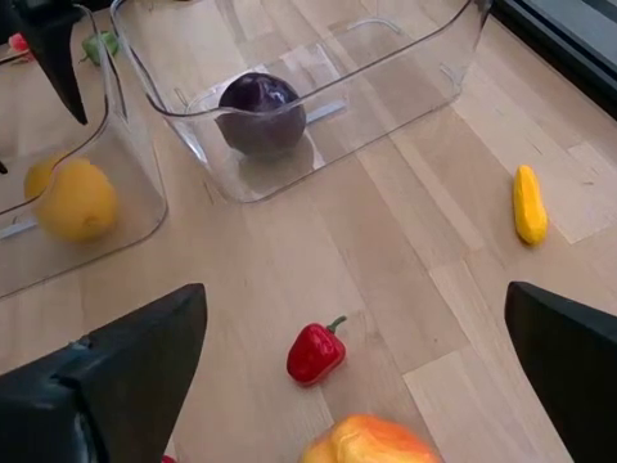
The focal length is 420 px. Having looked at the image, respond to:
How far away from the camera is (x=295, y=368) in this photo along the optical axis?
24.7cm

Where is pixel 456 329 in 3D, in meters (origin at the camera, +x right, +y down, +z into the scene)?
(0.094, 0.062, 0.261)

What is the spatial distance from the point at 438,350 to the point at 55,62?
0.307 meters

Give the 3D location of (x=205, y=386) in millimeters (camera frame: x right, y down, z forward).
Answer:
(-66, 99, 265)

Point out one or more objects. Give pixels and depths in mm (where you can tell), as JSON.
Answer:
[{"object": "small red pepper", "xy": [316, 353], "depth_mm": 243}, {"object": "orange pepper", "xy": [369, 441], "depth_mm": 182}, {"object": "dark purple round fruit", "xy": [261, 108]}]

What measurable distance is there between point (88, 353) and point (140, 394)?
0.041 feet

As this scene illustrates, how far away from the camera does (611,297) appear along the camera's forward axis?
0.257 metres

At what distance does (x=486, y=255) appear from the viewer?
11.16 inches

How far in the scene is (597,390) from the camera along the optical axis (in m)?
0.076

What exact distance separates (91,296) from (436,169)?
27.9 centimetres

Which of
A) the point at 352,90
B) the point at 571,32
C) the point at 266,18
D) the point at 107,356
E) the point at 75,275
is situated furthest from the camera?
the point at 266,18

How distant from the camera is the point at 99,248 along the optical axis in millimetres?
325

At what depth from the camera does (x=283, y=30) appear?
44.6 cm

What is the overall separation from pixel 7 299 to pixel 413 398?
1.007ft

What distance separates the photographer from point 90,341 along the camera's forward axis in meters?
0.073

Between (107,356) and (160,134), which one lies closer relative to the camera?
(107,356)

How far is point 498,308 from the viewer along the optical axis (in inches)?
10.41
